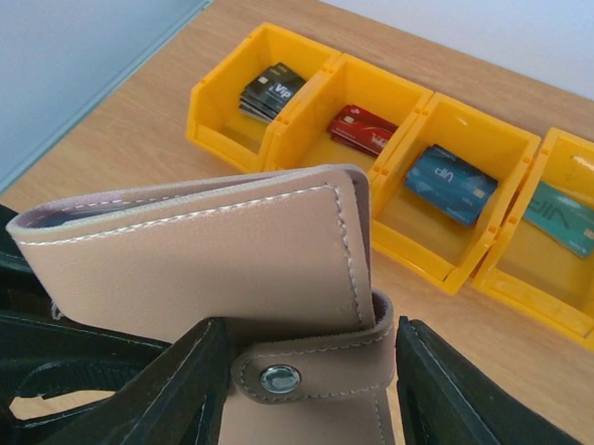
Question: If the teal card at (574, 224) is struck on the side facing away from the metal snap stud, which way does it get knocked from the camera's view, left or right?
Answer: left

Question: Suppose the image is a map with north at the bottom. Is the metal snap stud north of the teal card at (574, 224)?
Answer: yes

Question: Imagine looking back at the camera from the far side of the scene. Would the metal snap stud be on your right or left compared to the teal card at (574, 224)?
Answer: right

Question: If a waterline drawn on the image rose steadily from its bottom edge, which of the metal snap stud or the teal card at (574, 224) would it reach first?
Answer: the metal snap stud

